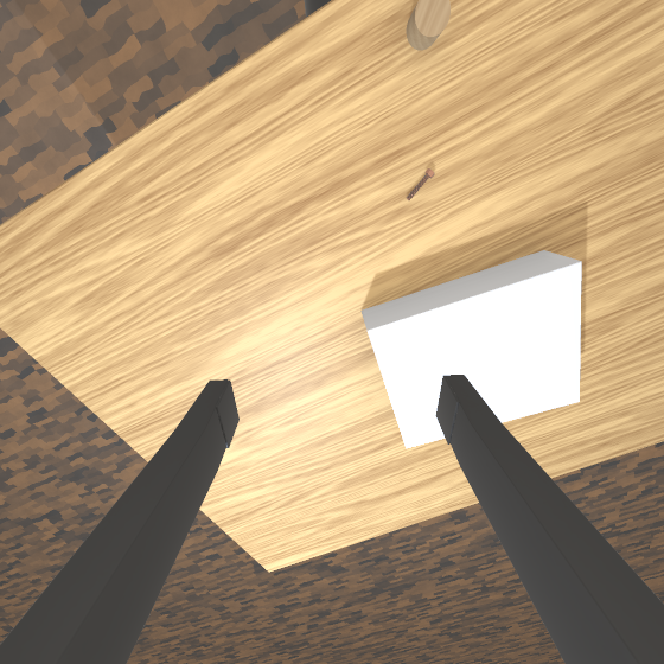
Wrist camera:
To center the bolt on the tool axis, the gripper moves 101 mm right and 61 mm up.
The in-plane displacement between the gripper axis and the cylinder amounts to 84 mm right and 191 mm up.
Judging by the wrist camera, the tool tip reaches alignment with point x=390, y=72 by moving up.
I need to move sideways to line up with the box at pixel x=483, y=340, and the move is 185 mm right.
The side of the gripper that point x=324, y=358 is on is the left.
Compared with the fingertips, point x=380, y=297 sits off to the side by 64 mm right.
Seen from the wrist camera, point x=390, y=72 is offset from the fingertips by 58 mm right.
